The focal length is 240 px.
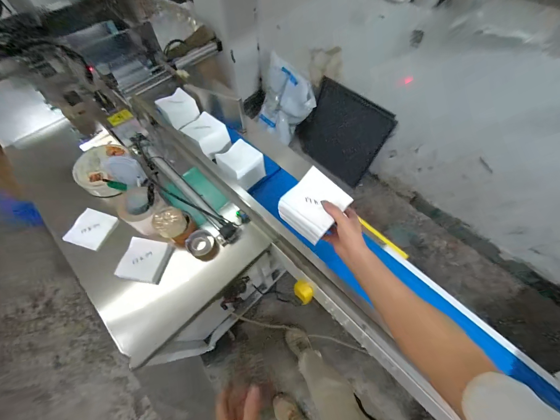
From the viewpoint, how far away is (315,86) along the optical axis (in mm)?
1529

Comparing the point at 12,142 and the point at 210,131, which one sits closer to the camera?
the point at 210,131

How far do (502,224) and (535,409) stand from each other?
142.8 cm

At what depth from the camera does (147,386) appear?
1148 mm

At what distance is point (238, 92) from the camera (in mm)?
1789

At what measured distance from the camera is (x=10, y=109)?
92.1cm

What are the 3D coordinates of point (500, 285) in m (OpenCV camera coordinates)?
(1.300, 0.447, 1.391)

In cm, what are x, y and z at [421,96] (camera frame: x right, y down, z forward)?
(71.2, -57.0, 118.7)

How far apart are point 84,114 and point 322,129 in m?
1.311

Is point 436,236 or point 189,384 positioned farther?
point 436,236

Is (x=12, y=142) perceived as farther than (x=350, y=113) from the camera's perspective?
No

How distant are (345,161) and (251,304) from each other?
3.834 feet

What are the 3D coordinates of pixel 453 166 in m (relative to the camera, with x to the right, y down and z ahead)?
(0.962, -0.240, 1.306)

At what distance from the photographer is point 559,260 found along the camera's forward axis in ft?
3.871

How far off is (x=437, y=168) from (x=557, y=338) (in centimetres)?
110.7

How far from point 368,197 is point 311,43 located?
3.481 feet

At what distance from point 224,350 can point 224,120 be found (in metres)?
1.137

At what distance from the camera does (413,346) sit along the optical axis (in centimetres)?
35.3

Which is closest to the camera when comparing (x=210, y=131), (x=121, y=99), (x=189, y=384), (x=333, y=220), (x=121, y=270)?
(x=333, y=220)

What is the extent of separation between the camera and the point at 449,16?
2.924 ft

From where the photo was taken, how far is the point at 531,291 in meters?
1.307

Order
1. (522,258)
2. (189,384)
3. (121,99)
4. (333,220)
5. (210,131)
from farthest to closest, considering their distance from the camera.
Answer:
(522,258) → (189,384) → (121,99) → (210,131) → (333,220)

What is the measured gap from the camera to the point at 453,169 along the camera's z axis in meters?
1.317
